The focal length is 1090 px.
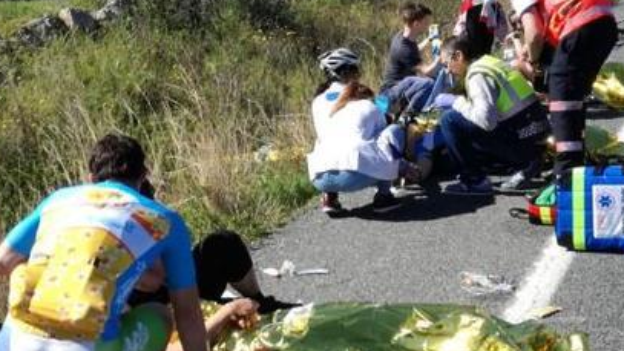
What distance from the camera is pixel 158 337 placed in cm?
395

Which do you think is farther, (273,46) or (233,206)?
(273,46)

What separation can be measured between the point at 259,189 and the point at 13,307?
4143mm

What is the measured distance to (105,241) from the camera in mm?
3652

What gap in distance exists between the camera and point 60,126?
31.5 feet

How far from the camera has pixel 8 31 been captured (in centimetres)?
1340

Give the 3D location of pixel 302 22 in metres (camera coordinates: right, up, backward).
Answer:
(-0.14, 2.28, -16.20)

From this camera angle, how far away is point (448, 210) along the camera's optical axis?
280 inches

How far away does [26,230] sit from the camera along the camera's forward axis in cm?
393

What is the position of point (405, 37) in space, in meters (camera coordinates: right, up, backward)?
(0.78, 1.16, -9.13)

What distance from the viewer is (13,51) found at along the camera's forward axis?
12608 millimetres

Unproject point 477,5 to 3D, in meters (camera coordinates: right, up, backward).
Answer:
(1.50, 1.55, -9.89)

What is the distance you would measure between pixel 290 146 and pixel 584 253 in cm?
379

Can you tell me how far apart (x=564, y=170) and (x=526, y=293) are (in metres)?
1.75

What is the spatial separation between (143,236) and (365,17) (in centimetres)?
1432

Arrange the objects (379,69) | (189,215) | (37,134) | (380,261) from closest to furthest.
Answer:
1. (380,261)
2. (189,215)
3. (37,134)
4. (379,69)

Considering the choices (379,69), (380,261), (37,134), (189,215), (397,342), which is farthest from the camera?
(379,69)

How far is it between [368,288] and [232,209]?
202 centimetres

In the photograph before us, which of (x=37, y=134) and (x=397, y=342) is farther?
(x=37, y=134)

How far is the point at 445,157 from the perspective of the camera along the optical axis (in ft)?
25.3

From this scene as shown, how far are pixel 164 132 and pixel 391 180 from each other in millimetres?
3800

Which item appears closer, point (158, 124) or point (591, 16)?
point (591, 16)

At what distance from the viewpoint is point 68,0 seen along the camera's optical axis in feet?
50.0
